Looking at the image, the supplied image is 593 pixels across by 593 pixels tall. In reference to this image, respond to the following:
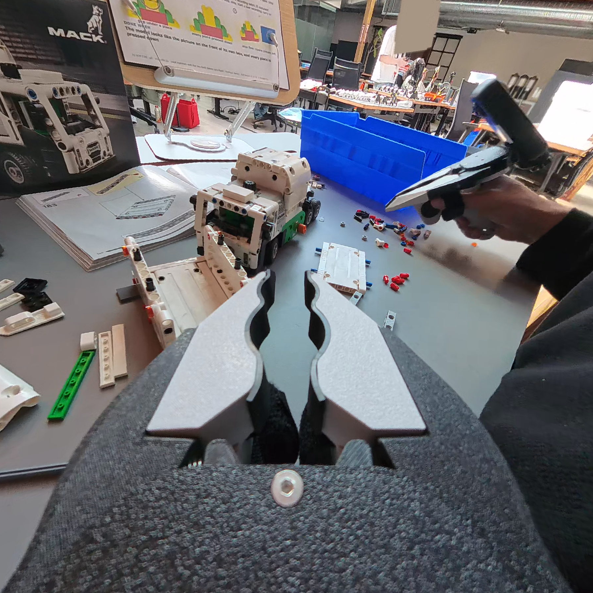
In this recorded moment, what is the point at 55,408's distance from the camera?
15.6 centimetres

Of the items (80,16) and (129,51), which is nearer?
(80,16)

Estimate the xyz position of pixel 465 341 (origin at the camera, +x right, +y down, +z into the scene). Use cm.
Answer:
(16.7, 4.5, 26.7)

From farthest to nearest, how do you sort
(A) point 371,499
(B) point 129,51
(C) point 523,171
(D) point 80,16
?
1. (C) point 523,171
2. (B) point 129,51
3. (D) point 80,16
4. (A) point 371,499

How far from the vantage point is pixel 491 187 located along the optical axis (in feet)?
1.197

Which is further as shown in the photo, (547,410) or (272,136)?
(272,136)

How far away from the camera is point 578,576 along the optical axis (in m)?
0.117

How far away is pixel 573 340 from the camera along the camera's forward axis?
196mm

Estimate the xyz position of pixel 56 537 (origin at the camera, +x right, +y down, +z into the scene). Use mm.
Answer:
(-42, 42, 45)

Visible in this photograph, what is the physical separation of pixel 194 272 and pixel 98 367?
4.32 inches

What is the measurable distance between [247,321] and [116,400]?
4.5 cm

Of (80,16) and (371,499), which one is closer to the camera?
(371,499)

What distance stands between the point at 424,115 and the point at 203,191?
5.301m

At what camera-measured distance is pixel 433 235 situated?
17.51 inches

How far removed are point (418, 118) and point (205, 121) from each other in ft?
10.657

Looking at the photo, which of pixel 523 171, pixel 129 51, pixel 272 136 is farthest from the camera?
pixel 523 171

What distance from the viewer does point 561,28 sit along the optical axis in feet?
16.294

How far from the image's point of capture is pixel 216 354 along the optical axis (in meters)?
0.083

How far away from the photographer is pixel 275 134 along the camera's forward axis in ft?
2.645

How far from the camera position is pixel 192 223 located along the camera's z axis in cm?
32.7

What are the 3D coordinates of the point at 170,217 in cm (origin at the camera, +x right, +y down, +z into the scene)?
(-15.8, -9.9, 33.1)

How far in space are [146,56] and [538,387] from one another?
606mm

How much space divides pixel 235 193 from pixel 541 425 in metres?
0.282
